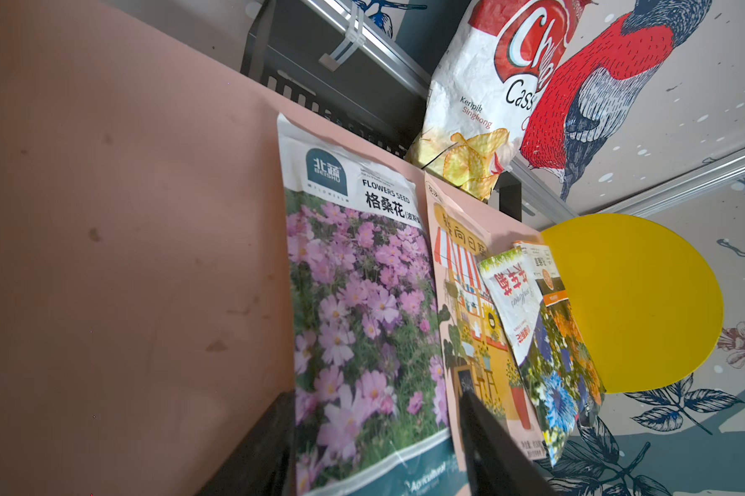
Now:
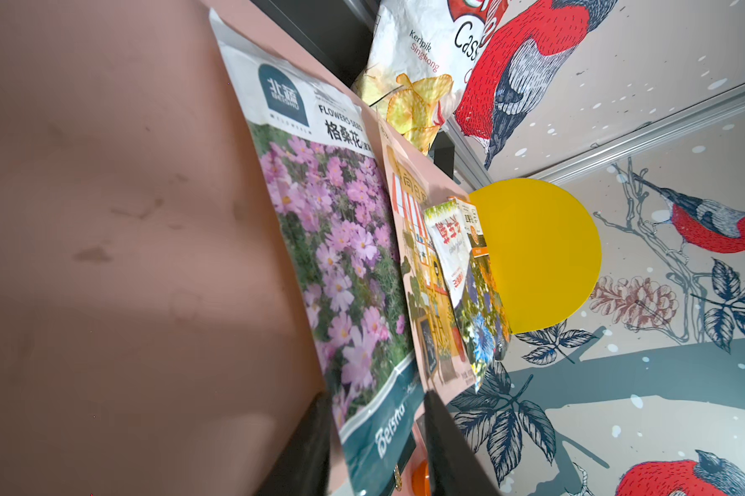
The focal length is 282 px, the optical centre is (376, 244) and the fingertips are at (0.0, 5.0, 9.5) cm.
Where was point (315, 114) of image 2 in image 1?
[357, 186]
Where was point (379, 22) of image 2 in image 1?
[431, 94]
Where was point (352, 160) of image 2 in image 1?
[388, 227]
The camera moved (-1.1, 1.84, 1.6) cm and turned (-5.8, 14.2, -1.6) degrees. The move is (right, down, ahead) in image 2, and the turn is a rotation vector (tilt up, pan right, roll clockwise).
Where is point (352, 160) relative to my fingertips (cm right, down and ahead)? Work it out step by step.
In image 1: (388, 227)
Lens distortion: small, but non-square pixels can throw off triangulation
Depth ≈ 15.0 cm
Right of the camera ≈ -1.3 cm
Down from the camera ≈ -4.2 cm
Offset = (right, down, depth) − fingertips = (-1.3, -4.2, 15.0) − (0.0, 5.0, 9.5) = (-1.3, -9.2, 5.5) cm
Would closing now pinch that exact spot? no
